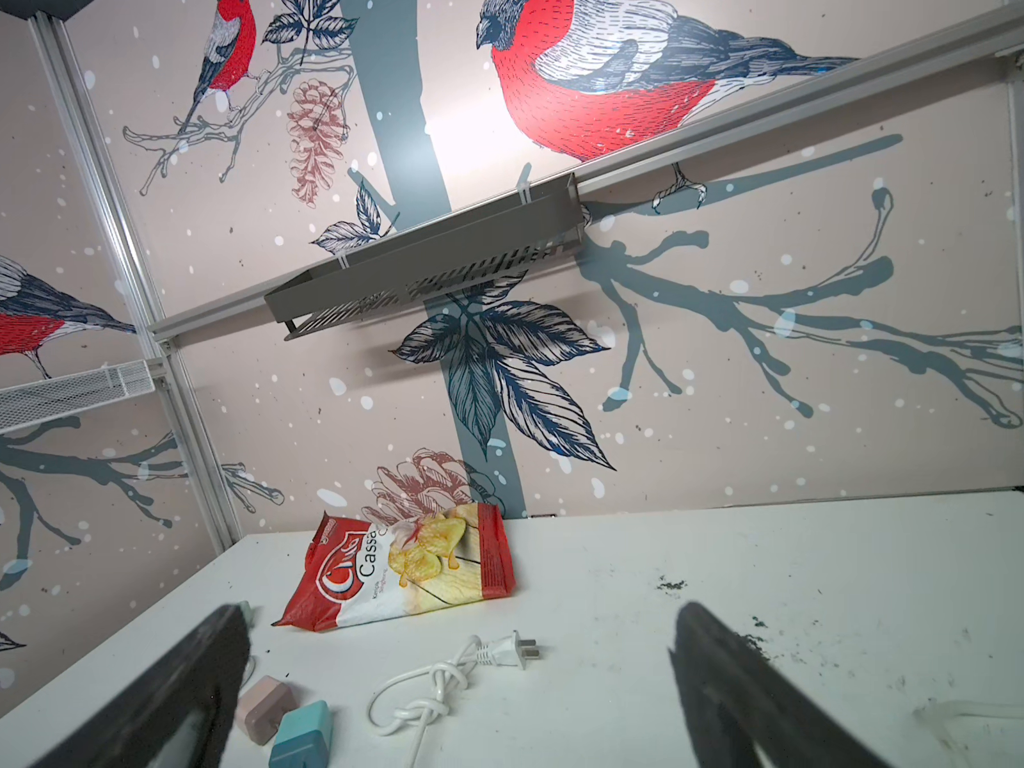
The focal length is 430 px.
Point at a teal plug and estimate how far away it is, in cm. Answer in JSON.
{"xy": [306, 729], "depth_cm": 35.8}
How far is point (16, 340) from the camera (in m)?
0.662
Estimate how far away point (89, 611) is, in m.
0.684
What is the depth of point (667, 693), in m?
0.337
